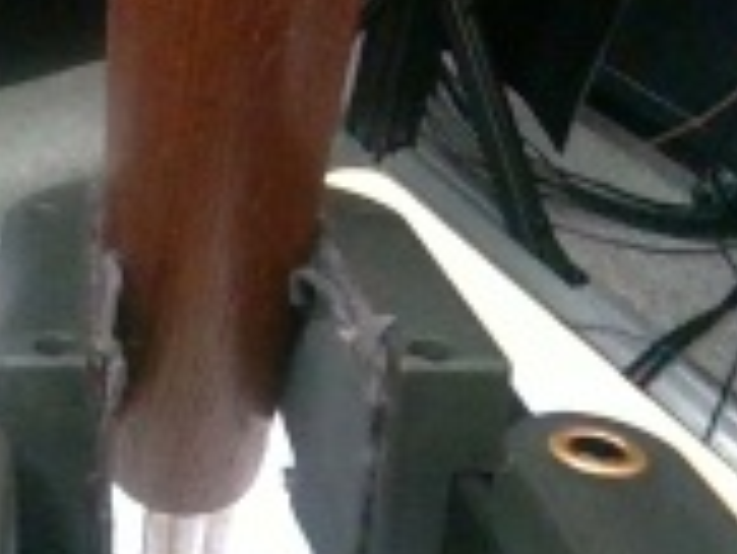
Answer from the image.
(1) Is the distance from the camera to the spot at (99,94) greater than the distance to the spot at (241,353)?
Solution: yes
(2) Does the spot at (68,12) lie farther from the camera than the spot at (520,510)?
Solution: yes
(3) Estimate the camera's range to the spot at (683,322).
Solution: 1.55 metres
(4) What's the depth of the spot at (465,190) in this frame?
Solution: 1.65 metres
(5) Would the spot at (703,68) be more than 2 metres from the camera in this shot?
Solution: no
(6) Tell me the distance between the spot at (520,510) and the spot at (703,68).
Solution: 1.67 metres
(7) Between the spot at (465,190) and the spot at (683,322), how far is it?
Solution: 0.33 metres
